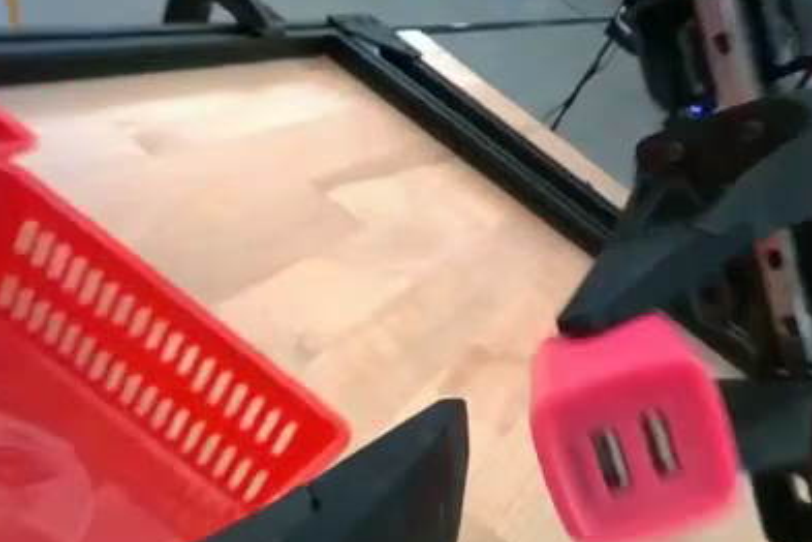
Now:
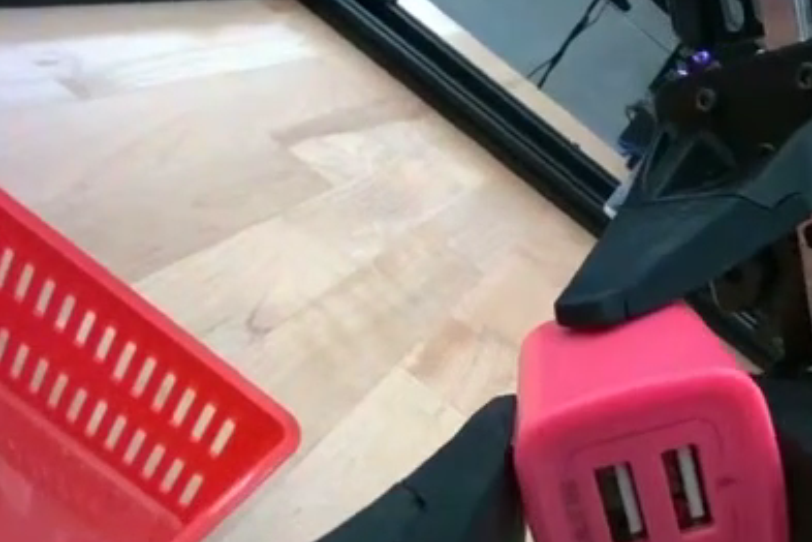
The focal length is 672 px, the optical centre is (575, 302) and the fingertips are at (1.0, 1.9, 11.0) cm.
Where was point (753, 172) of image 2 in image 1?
[709, 209]
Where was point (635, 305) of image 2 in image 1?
[618, 314]
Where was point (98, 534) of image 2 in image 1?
[171, 526]
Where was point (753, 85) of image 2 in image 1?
[710, 139]
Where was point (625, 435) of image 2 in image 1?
[609, 406]
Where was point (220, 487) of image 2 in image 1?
[280, 481]
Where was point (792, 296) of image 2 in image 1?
[760, 310]
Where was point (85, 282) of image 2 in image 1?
[172, 307]
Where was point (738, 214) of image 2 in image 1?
[696, 241]
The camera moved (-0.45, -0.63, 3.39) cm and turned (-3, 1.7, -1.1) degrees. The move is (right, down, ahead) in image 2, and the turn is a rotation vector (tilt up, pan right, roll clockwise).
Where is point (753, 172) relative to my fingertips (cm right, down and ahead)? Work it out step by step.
Same point in image 1: (709, 209)
Lens distortion: small
With the camera's turn undone = (709, 209) rotated by (3, -1.7, 1.1) degrees = (692, 176)
Shift in x = 692 − 753 = -61 px
Pixels from centre = 692 − 575 = 117 px
Depth = (focal length × move right − pixels from centre × move ahead) ÷ shift = (672 × (-0.45) − 117 × 3.39) ÷ (-61) = (-302.4 − 396.63) ÷ (-61) = -699.03 ÷ (-61) = 11.5 cm
Right of the camera = (x − centre x) × depth ÷ focal length = (753 − 575) × 11.5 ÷ 672 = 3.0 cm
Down from the camera = (y − centre y) × depth ÷ focal length = (172 − 302) × 11.5 ÷ 672 = -2.2 cm
From the fingertips = (right, down, depth) − fingertips = (3.0, -2.2, 11.5) − (1.0, 1.9, 11.0) = (2.0, -4.1, 0.5) cm
Between the fingers? no
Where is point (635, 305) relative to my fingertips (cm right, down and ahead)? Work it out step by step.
Same point in image 1: (618, 314)
Lens distortion: small
With the camera's turn undone = (618, 314) rotated by (3, -1.7, 1.1) degrees = (598, 279)
Shift in x = 598 − 635 = -37 px
Pixels from centre = 598 − 575 = 23 px
Depth = (focal length × move right − pixels from centre × move ahead) ÷ shift = (672 × (-0.45) − 23 × 3.39) ÷ (-37) = (-302.4 − 77.97) ÷ (-37) = -380.37 ÷ (-37) = 10.3 cm
Right of the camera = (x − centre x) × depth ÷ focal length = (635 − 575) × 10.3 ÷ 672 = 0.9 cm
Down from the camera = (y − centre y) × depth ÷ focal length = (305 − 302) × 10.3 ÷ 672 = 0.0 cm
From the fingertips = (right, down, depth) − fingertips = (0.9, 0.0, 10.3) − (1.0, 1.9, 11.0) = (-0.1, -1.9, -0.7) cm
Between the fingers? no
